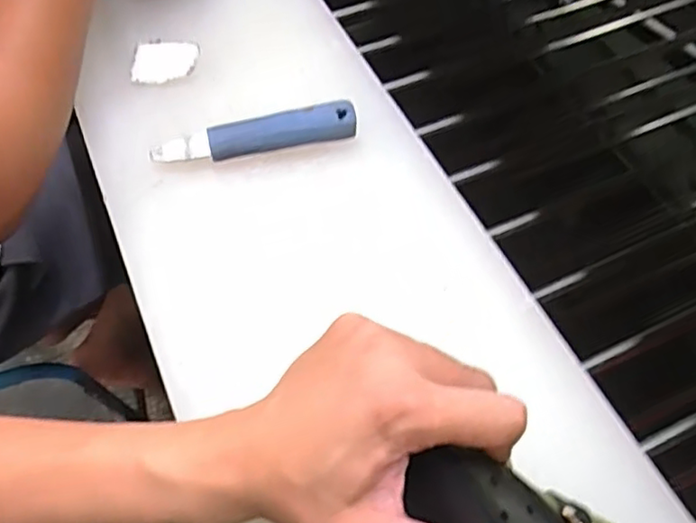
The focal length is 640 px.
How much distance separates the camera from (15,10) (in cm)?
45.7

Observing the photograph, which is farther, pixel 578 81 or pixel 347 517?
pixel 578 81

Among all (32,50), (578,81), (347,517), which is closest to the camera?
(347,517)

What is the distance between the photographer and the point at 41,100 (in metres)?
0.467

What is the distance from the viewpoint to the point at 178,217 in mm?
513

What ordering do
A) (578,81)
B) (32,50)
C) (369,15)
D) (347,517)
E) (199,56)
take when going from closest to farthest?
(347,517), (32,50), (199,56), (369,15), (578,81)

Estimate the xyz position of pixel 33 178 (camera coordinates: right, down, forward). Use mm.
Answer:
(-225, -60, 459)

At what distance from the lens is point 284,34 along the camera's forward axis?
57.2cm

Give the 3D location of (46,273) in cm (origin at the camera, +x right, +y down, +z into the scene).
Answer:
(-29.2, 1.2, 62.2)

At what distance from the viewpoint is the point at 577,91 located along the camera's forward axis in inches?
32.11

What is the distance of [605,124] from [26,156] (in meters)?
0.684

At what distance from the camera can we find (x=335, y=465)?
266mm

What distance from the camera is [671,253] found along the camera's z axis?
2.439ft

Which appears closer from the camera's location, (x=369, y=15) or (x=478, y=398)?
(x=478, y=398)

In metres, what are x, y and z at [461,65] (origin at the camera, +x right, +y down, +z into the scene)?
(0.112, -0.194, 0.635)

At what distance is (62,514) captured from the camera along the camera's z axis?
29.7cm

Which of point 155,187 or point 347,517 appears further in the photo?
point 155,187

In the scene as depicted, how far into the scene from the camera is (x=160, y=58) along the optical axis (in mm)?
553

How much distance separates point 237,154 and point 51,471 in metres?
0.268

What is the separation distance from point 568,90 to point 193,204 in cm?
52.1

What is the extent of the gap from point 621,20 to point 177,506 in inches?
38.14

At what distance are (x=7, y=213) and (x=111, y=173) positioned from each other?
7.5cm

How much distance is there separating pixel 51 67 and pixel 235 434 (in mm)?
331
